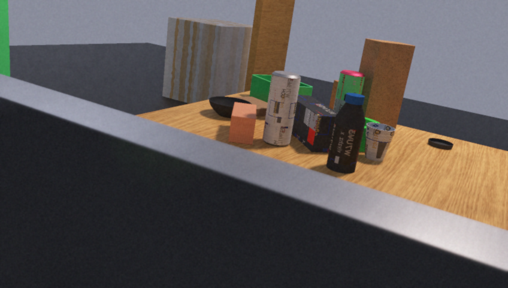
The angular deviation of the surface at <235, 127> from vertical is 0 degrees.
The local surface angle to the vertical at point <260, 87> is 0 degrees.
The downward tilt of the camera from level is 18 degrees.
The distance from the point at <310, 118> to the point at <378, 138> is 5.1 in.
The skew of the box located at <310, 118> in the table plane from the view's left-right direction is 74 degrees.
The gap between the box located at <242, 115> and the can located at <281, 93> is 0.7 in.
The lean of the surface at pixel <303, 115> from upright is 0 degrees.
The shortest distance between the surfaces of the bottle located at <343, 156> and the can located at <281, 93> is 3.7 in.
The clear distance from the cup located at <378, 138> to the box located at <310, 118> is 1.7 in.
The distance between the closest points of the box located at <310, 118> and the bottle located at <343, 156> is 2.1 in.
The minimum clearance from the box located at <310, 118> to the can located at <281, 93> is 1.1 in.
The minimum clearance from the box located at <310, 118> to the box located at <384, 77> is 4.4 in.
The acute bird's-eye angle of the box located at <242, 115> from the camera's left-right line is 89 degrees.
